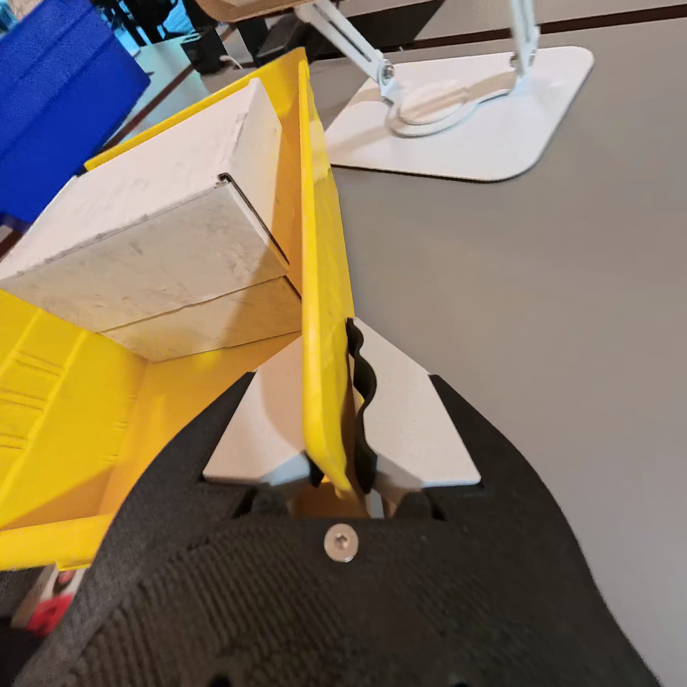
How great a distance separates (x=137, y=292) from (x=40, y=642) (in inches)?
11.02

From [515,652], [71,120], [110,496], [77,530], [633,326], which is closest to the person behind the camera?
[515,652]

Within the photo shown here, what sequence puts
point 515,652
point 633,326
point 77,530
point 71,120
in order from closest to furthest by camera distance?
point 515,652 < point 77,530 < point 633,326 < point 71,120

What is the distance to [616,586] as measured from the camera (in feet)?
0.381

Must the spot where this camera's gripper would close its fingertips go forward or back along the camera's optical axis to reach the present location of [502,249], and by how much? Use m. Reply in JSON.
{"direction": "forward", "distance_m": 0.046}

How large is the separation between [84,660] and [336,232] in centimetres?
19.4

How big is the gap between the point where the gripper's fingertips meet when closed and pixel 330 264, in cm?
3.1

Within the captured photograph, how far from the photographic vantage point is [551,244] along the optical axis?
7.41 inches

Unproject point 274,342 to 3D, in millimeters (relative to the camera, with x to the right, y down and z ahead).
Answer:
(-49, -1, 205)

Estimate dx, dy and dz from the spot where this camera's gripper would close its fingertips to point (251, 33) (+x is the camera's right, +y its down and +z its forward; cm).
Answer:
(-16.2, -53.4, 35.6)

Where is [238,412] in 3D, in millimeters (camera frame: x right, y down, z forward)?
(-29, 19, 80)

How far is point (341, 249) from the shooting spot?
206 millimetres

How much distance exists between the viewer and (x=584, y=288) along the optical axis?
0.170 metres

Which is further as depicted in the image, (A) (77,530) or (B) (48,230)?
(B) (48,230)

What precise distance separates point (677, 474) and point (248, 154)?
0.237m

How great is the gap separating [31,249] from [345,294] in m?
0.165

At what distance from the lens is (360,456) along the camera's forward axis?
0.245 ft

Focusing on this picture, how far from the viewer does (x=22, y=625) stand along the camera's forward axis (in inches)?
8.84

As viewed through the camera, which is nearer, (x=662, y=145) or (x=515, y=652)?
(x=515, y=652)

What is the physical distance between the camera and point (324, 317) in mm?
94

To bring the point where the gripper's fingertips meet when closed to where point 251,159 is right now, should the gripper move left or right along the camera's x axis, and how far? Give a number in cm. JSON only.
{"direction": "left", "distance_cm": 4.3}

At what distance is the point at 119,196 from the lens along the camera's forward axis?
0.463 feet

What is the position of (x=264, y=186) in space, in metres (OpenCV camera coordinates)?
(-0.039, -0.077, 0.141)

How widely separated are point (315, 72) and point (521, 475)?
55.3 centimetres

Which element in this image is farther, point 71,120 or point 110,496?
point 71,120

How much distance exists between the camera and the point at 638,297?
15.8cm

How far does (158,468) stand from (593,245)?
24.4 centimetres
